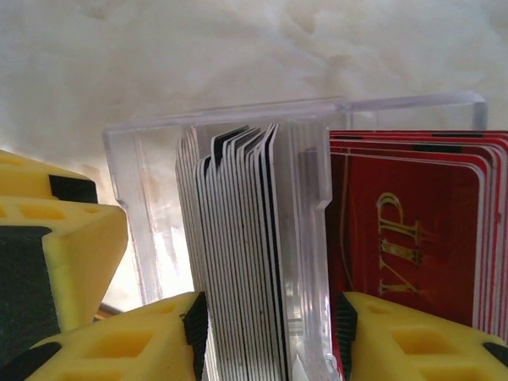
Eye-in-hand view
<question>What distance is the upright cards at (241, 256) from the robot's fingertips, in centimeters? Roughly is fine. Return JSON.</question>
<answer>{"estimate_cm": 2}</answer>
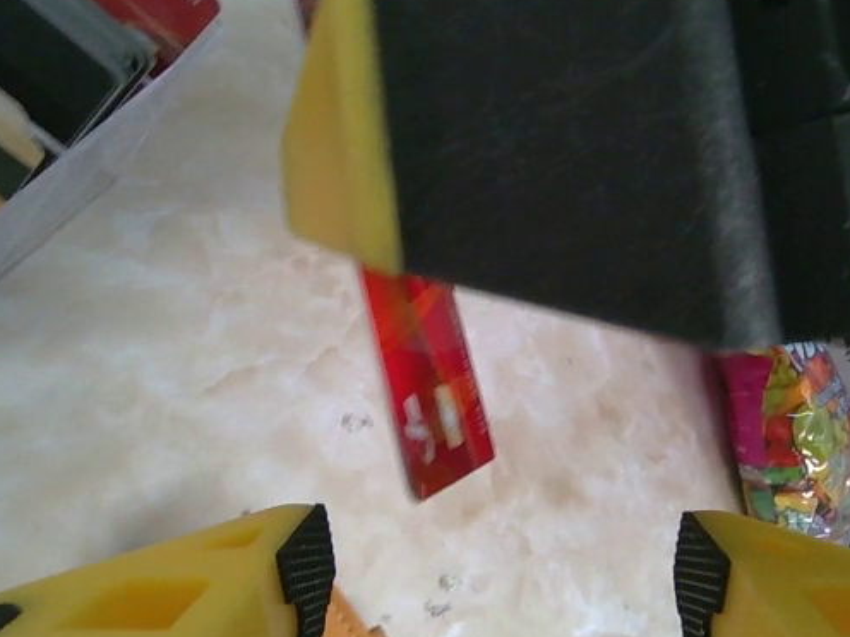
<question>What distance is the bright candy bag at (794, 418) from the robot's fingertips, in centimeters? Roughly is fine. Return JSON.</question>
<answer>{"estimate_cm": 36}</answer>
